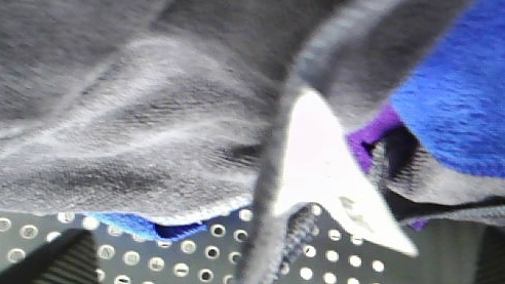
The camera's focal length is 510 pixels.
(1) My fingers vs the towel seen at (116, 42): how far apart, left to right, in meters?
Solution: Something like 0.038 meters to the left.
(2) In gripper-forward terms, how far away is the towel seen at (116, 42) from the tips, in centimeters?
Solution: Roughly 1.1 centimeters.
